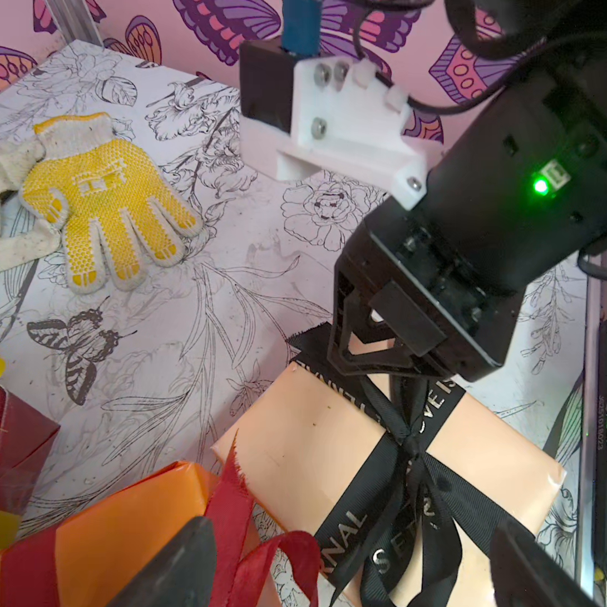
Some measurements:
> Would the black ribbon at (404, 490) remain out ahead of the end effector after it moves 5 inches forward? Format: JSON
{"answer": false}
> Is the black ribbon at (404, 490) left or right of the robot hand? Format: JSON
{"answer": "right"}
